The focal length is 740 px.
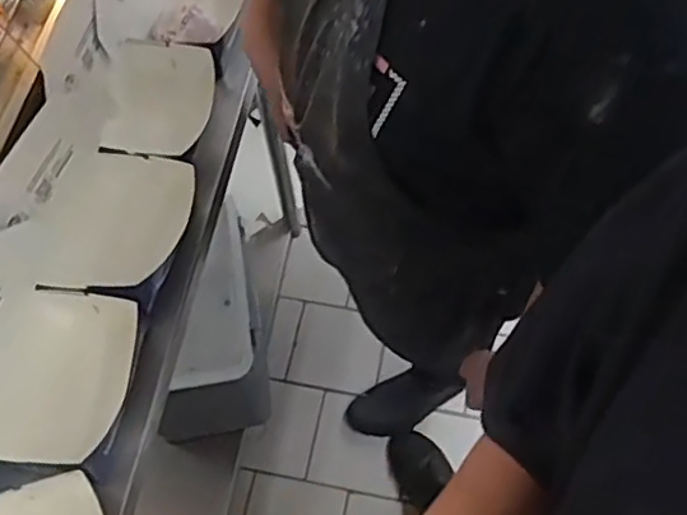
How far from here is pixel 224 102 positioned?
100.1 centimetres

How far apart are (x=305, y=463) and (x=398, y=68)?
1.142 metres

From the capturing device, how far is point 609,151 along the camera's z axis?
0.457m

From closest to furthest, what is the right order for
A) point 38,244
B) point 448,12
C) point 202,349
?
point 448,12
point 38,244
point 202,349

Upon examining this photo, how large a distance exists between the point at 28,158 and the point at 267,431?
0.913 m

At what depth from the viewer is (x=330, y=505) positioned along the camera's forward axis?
4.815 ft

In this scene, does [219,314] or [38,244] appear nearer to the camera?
[38,244]

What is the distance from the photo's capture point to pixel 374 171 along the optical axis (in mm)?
611

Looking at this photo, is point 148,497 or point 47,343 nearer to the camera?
point 47,343

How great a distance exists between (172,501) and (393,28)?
1233 mm

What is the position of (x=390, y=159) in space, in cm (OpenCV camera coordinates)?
(3.7, -7.6, 57.8)

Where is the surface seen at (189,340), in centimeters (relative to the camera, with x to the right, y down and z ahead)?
(-29.6, 16.0, 142.8)

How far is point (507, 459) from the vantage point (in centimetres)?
42.9

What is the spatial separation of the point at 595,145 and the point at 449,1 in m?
0.125

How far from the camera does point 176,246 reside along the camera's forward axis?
83.3 centimetres

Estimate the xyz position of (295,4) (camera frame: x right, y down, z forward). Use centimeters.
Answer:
(-3.9, -20.6, 60.6)

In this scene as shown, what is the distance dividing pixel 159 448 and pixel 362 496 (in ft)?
1.333

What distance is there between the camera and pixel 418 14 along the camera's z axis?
18.31 inches

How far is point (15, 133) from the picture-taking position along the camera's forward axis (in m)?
0.756

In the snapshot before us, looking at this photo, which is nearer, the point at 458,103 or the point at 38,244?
the point at 458,103

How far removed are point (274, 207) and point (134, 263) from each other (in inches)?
28.29

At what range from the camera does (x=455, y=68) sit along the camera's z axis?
0.466 meters

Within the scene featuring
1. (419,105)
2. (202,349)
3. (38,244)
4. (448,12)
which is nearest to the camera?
(448,12)
